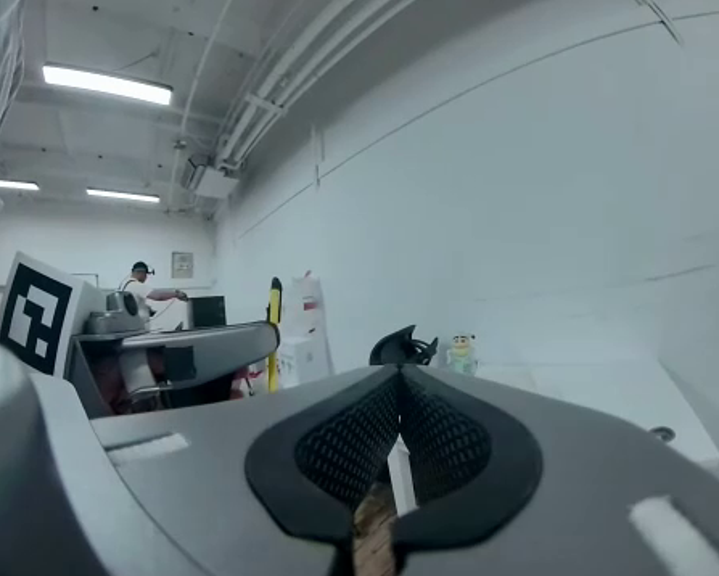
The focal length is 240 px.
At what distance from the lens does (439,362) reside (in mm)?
1247

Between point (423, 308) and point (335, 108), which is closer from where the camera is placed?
point (423, 308)

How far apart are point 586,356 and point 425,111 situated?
4.989 feet

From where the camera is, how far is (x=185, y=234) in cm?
497.7

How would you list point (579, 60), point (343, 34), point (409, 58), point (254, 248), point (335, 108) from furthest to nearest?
point (254, 248) → point (335, 108) → point (409, 58) → point (343, 34) → point (579, 60)

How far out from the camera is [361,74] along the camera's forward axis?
1573mm

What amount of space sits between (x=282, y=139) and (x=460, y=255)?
2682 millimetres

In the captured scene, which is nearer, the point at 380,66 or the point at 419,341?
the point at 419,341

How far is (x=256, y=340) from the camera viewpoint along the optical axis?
173mm

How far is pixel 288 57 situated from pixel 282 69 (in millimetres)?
135

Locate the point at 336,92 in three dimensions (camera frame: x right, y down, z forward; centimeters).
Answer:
(-27.0, -176.2, 180.7)

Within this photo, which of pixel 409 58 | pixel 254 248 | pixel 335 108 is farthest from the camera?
pixel 254 248

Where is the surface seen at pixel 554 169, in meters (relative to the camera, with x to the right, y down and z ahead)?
(0.808, -0.475, 0.736)

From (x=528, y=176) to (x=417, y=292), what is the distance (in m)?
0.820

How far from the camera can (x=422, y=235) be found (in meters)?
1.272

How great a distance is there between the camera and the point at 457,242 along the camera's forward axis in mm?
1118

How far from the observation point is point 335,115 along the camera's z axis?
5.995ft

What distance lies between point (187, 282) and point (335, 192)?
486.6 centimetres

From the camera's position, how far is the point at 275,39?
57.49 inches

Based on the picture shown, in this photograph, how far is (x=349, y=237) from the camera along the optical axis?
5.675 feet

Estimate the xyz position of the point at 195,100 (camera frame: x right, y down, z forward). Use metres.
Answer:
(-2.266, -2.293, 2.364)

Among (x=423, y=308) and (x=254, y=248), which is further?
(x=254, y=248)

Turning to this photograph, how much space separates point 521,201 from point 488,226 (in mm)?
190
